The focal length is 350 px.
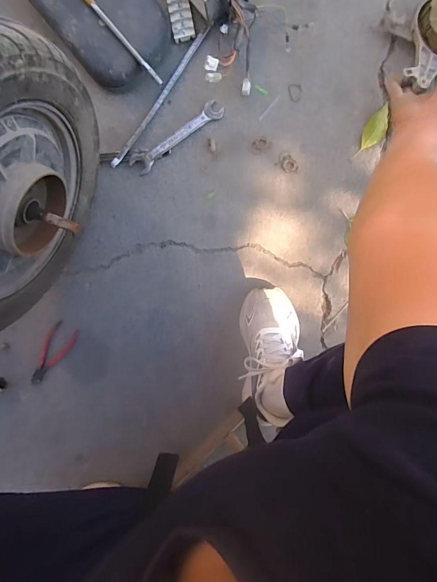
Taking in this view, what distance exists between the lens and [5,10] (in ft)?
1.890

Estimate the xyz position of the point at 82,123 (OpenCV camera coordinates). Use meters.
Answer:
(-0.197, -0.244, 0.489)

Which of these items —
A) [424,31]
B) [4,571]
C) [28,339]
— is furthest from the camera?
[28,339]

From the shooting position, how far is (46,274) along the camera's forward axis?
571mm

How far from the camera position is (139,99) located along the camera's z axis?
2.005 feet

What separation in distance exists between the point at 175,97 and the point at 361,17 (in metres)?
0.338

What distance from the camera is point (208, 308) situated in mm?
681

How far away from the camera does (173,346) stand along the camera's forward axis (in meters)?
0.695

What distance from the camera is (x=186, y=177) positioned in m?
0.630

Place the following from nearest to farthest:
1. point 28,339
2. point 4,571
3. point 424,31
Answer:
point 4,571, point 424,31, point 28,339

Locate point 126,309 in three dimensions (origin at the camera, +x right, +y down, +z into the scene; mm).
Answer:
(-181, 36, 679)

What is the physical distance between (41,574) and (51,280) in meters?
0.415

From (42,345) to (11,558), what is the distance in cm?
34.4

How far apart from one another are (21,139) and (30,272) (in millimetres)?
213

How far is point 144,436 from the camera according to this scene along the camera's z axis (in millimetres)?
732

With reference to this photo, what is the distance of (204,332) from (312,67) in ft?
1.691

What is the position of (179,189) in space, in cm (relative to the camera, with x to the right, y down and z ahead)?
(-7.2, -18.9, 63.6)

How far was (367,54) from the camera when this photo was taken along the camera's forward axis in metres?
0.578

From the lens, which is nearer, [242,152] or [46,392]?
[242,152]

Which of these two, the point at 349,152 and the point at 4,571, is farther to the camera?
the point at 349,152

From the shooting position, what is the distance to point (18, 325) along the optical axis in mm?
698

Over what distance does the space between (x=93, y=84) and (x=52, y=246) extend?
12.02 inches

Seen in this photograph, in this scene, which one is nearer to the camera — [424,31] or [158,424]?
[424,31]
